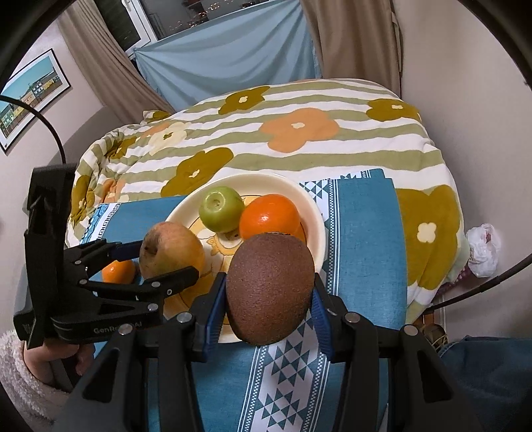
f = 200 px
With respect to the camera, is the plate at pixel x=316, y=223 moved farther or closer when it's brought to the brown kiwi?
closer
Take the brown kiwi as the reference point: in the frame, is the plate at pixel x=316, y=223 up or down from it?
up
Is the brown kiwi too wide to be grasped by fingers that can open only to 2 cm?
yes
